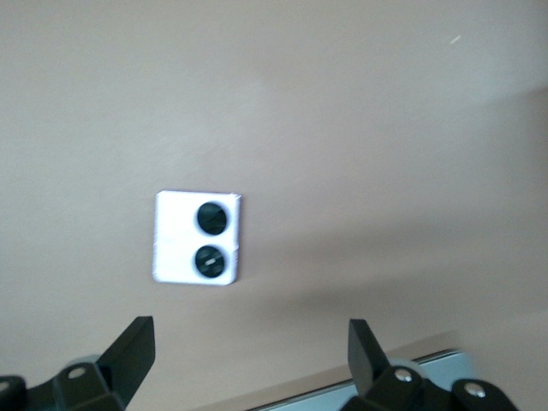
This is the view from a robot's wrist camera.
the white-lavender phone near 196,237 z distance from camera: 31 cm
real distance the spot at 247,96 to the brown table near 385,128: 14 cm
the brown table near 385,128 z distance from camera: 32 cm
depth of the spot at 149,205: 32 cm
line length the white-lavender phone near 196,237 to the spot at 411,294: 22 cm
